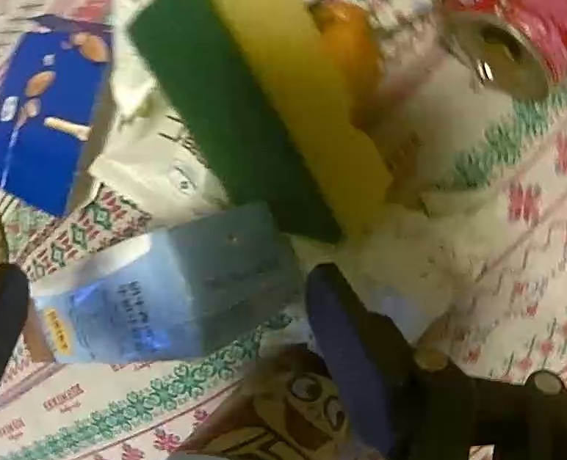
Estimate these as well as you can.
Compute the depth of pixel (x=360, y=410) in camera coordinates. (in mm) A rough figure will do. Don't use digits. eighty-seven millimetres
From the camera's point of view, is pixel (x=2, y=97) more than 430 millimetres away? no
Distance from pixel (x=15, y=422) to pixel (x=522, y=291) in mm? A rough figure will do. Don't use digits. two hundred ninety-three millimetres
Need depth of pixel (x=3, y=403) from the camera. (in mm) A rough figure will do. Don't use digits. two hundred forty-three millimetres
